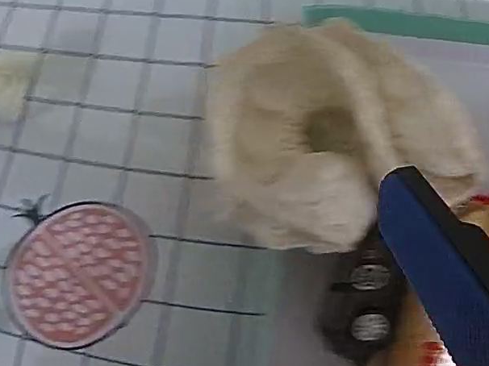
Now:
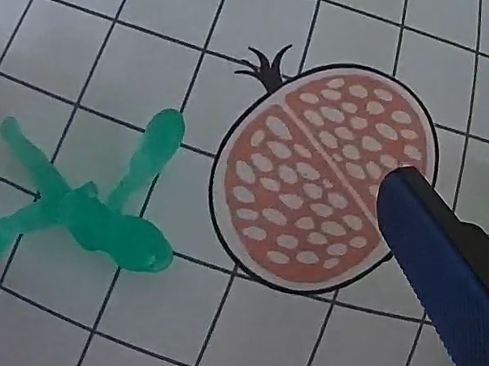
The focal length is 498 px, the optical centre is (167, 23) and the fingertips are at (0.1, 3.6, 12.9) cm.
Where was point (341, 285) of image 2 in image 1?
[90, 344]
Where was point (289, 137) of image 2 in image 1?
[47, 253]
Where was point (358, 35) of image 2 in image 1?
[93, 180]
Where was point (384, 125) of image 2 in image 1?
[111, 239]
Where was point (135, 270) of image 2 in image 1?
out of view
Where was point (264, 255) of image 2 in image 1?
[39, 326]
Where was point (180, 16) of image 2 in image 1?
out of view
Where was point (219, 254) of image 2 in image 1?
[12, 325]
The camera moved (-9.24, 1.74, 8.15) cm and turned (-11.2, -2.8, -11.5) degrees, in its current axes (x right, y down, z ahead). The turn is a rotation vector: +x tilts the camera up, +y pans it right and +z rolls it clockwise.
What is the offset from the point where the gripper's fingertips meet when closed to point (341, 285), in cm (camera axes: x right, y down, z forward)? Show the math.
In image 1: (90, 344)
Lens distortion: too large to triangulate
Depth ≈ 11.6 cm
Right of the camera ≈ 4.7 cm
Down from the camera ≈ 7.1 cm
Offset = (right, down, depth) - fingertips = (4.7, 7.1, 11.6) - (0.1, 3.6, 12.9) = (4.6, 3.5, -1.3) cm
Between the fingers? no
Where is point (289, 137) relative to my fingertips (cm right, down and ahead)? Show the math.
In image 1: (47, 253)
Lens distortion: too large to triangulate
Depth ≈ 13.5 cm
Right of the camera = (x - centre x) × depth / focal length = (289 - 167) × 13.5 / 498 = 3.3 cm
Down from the camera = (y - centre y) × depth / focal length = (137 - 23) × 13.5 / 498 = 3.1 cm
Offset = (right, down, depth) - fingertips = (3.3, 3.1, 13.5) - (0.1, 3.6, 12.9) = (3.2, -0.5, 0.6) cm
Between the fingers? maybe
